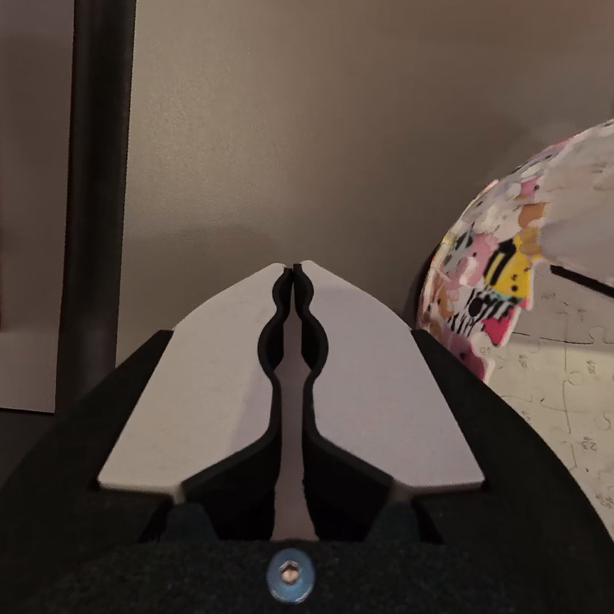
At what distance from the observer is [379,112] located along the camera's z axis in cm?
16.4

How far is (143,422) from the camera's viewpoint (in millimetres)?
73

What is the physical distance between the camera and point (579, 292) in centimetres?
16.3

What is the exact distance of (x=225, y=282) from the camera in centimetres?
17.2

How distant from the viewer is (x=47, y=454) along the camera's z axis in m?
0.07

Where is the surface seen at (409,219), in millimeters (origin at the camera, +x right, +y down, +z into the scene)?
(44, -38, 173)

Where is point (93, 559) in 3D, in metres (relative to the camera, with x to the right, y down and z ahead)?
(-0.029, 0.034, 0.054)

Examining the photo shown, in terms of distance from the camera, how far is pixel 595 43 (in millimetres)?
165

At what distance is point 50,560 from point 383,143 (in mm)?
166

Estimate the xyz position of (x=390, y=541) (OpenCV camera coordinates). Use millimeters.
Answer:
(11, 32, 56)

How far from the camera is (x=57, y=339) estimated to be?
6.70 inches

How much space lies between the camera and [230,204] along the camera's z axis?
16.6cm

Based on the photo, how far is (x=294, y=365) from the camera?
7.11 inches
